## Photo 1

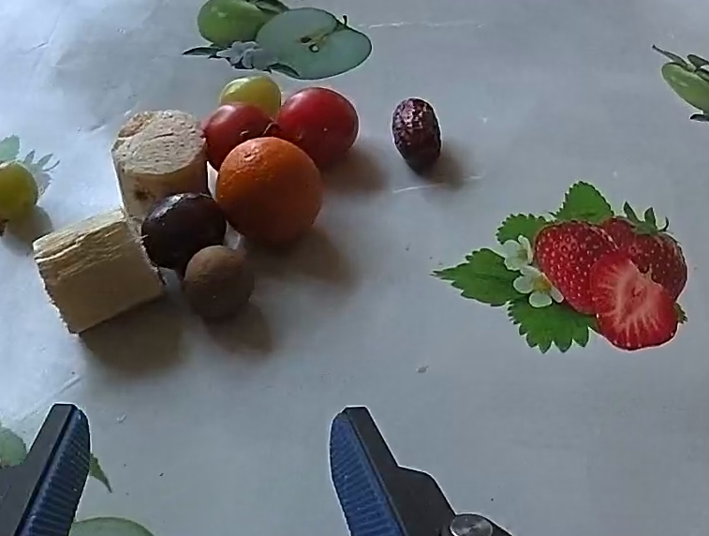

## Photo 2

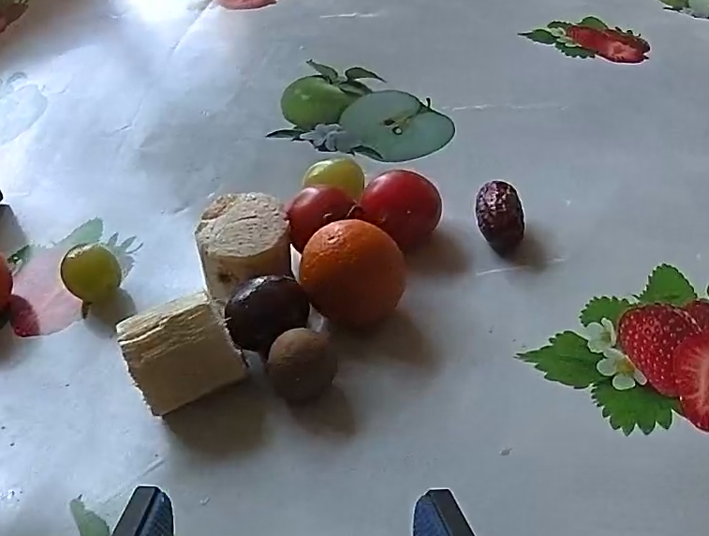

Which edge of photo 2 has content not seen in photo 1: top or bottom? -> top
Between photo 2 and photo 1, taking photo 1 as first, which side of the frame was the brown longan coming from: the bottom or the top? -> the top
